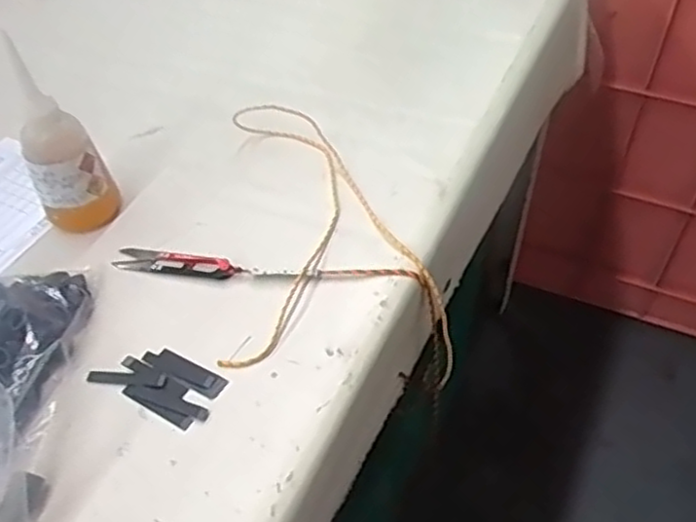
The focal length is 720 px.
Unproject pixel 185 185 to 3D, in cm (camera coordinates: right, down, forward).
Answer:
(-15.8, -7.3, 69.7)

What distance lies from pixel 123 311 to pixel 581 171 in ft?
3.02

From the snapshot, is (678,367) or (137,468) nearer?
(137,468)

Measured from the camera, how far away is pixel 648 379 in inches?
57.26

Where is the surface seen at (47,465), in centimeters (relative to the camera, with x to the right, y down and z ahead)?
(-20.5, 13.9, 48.9)

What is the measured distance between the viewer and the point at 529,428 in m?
1.41

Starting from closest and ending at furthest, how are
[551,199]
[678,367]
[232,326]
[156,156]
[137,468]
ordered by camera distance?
[137,468], [232,326], [156,156], [551,199], [678,367]

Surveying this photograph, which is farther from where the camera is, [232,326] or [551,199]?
[551,199]

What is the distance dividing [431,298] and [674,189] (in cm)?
80.1

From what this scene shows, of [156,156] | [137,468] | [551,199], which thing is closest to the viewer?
[137,468]

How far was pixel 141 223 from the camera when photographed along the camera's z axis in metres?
0.66

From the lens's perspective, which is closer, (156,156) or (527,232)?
(156,156)

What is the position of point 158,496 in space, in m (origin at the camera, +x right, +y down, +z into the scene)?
(-0.125, 0.155, 0.473)

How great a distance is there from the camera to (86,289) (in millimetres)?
588

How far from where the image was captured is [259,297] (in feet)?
1.90

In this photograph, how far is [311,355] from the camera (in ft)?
1.76

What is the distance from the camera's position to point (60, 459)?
0.49 meters

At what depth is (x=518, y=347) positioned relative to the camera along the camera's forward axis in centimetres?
144.1

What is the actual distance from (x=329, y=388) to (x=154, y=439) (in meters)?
0.13

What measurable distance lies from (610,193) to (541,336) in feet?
1.08

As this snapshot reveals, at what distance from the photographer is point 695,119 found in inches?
44.39

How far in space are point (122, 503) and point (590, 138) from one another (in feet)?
3.26

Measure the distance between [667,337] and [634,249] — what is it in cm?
24.7
